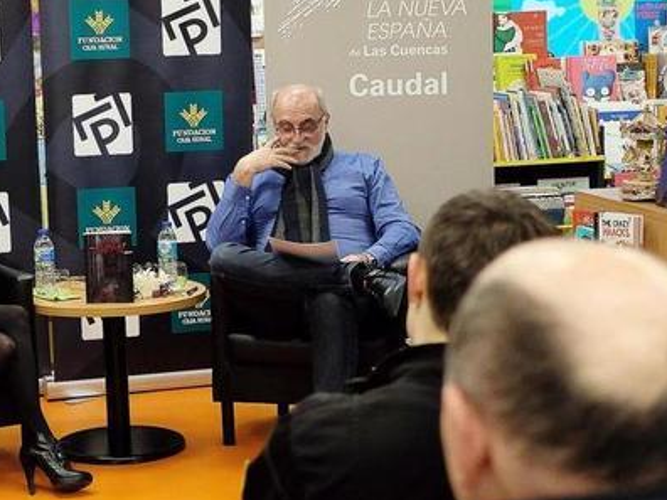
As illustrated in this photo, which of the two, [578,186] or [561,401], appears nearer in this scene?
[561,401]

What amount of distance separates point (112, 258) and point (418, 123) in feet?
4.43

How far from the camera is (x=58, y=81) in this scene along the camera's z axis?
6920 millimetres

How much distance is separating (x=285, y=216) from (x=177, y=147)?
992mm

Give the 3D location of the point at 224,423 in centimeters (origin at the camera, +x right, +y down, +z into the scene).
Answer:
(-43, 68, 629)

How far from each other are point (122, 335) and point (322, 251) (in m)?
0.83

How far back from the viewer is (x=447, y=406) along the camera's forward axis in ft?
4.37

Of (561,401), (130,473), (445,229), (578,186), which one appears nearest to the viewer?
(561,401)

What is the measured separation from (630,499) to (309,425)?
1031mm

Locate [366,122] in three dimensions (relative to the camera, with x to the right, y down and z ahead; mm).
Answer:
(129, -505, 6385)

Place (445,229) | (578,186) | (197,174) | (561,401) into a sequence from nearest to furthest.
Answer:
(561,401) < (445,229) < (197,174) < (578,186)

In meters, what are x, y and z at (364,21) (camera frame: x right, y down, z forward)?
(0.12, -0.89, 6.32)

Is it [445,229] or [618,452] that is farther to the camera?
[445,229]

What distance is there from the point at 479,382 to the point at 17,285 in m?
4.93

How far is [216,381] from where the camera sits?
620 cm

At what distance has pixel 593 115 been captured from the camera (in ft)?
27.3

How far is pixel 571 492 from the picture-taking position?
49.9 inches

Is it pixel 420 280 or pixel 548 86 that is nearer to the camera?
pixel 420 280

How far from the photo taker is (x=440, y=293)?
7.60 feet

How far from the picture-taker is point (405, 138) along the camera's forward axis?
642 centimetres

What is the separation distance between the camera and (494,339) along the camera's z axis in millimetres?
1280

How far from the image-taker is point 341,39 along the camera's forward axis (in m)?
6.31

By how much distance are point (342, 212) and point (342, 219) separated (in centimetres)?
3
